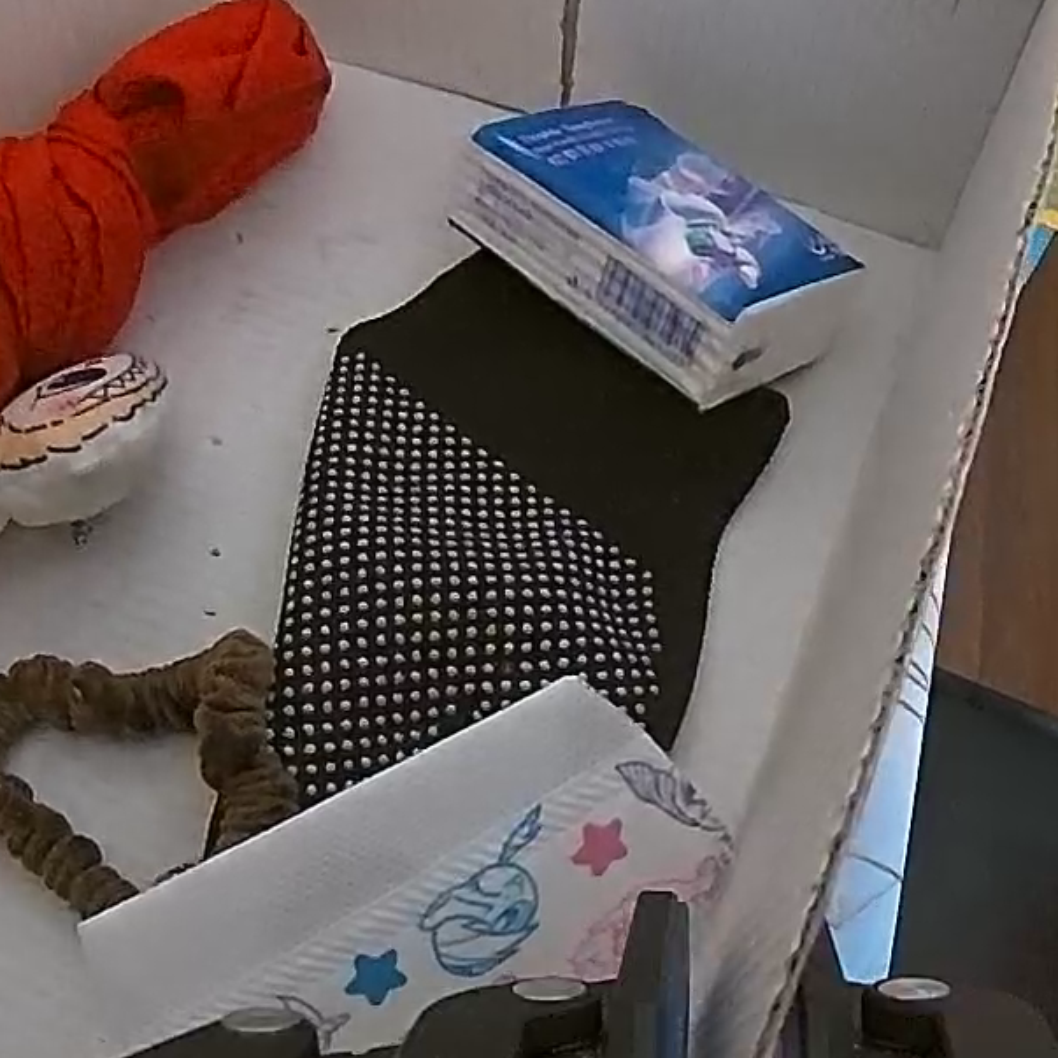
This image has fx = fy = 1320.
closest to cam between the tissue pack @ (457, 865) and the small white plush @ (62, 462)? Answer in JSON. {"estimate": "tissue pack"}
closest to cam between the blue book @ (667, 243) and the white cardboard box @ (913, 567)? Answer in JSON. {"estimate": "white cardboard box"}
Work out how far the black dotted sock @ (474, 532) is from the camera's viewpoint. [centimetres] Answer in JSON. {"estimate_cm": 23.8}
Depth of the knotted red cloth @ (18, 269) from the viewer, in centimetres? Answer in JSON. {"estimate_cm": 21.8}
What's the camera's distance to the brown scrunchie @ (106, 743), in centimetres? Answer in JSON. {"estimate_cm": 21.7}
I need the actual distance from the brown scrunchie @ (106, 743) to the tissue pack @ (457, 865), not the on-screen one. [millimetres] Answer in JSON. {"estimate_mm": 85}
